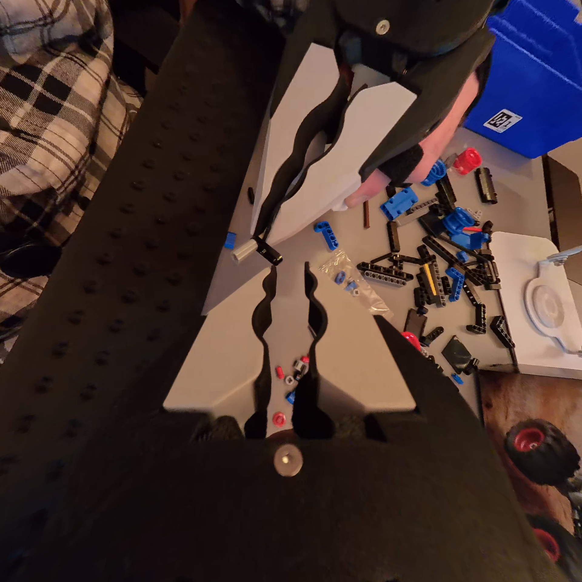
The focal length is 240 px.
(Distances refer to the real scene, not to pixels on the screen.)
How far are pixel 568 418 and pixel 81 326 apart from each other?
39.1 cm

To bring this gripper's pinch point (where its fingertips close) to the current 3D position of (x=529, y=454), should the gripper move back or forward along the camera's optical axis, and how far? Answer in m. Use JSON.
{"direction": "forward", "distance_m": 0.078}

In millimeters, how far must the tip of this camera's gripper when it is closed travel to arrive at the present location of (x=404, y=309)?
183

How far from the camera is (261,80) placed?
0.260 m

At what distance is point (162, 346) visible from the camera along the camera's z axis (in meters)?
0.175

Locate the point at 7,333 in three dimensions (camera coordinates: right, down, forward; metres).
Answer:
(-0.232, 0.035, 0.200)

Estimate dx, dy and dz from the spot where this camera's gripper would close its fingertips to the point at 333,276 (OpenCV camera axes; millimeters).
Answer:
(44, 0, 104)

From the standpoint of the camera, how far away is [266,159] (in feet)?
0.443

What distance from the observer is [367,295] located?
26.3 centimetres

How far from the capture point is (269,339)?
22.0cm

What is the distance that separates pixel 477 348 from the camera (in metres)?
0.302

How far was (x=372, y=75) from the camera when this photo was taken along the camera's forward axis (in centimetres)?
13.3

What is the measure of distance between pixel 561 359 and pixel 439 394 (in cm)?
44.3

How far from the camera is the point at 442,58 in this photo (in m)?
0.108

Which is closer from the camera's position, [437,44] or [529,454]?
[437,44]

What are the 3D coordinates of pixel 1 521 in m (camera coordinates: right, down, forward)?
(-0.155, 0.124, 0.131)

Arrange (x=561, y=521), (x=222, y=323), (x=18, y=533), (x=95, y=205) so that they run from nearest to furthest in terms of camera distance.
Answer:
(x=222, y=323), (x=18, y=533), (x=95, y=205), (x=561, y=521)

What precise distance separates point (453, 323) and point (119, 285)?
0.346 meters

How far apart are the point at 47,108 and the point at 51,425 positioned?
0.611ft

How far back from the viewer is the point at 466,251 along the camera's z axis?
0.324 metres

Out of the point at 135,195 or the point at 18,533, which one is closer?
the point at 18,533

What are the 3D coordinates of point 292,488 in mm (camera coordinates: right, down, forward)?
(0, 37, 45)

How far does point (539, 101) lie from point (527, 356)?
0.357 m

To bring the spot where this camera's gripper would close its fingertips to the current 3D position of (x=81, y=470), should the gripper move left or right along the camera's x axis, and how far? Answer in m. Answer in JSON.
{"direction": "left", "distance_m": 0.044}

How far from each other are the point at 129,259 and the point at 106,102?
133 millimetres

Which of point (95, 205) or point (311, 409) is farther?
point (311, 409)

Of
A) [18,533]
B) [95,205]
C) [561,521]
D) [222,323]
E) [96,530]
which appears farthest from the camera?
[561,521]
